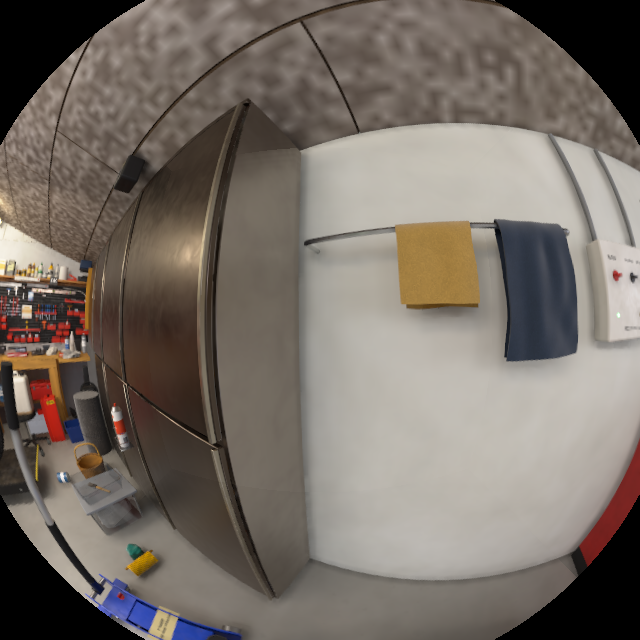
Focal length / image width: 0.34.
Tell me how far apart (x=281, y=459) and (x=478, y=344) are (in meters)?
0.66

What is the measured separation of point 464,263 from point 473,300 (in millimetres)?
84

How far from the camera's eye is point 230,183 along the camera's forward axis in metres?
0.41

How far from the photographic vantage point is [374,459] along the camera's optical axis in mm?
586

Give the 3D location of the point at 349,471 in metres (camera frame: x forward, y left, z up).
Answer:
(0.619, -0.100, -0.515)

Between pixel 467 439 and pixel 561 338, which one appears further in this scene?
pixel 467 439

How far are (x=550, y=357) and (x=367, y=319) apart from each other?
1.655ft

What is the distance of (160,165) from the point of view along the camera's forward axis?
2.325 ft

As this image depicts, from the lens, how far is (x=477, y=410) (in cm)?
46.5

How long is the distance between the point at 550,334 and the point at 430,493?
59.3 cm

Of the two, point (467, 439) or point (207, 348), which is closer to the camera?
point (207, 348)

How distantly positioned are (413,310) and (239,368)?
18.21 inches

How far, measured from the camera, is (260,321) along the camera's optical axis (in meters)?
0.53

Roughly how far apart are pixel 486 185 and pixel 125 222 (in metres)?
1.67

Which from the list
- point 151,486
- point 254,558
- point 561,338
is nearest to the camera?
point 561,338

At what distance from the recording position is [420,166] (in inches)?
20.92

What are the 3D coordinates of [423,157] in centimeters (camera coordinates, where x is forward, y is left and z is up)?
(52.4, -33.9, 53.2)

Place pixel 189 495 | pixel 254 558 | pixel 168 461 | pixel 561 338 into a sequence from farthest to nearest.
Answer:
pixel 168 461 > pixel 189 495 > pixel 254 558 > pixel 561 338

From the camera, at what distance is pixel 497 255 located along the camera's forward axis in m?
0.45

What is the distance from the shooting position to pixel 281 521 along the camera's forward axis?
52.9 cm

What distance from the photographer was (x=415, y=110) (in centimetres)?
46.2

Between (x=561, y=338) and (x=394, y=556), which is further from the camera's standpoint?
(x=394, y=556)

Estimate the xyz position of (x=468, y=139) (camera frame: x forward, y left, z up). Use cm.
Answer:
(44.5, -51.0, 62.0)
